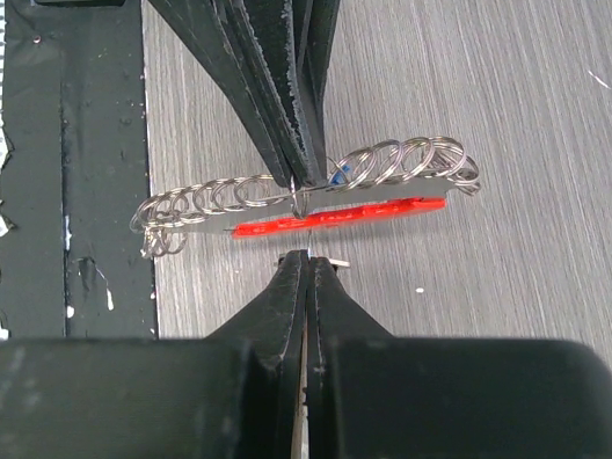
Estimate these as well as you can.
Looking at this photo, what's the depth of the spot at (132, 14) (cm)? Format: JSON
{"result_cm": 35.0}
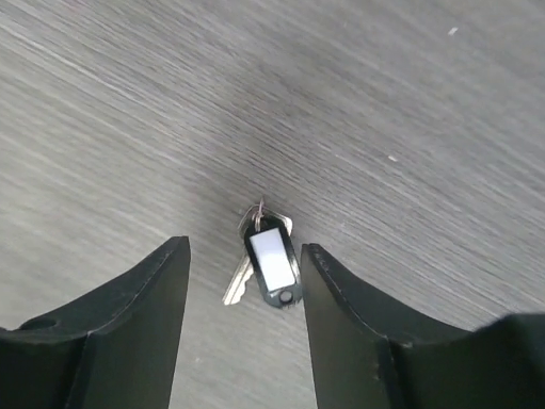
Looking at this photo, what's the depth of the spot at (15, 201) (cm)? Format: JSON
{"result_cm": 19.7}
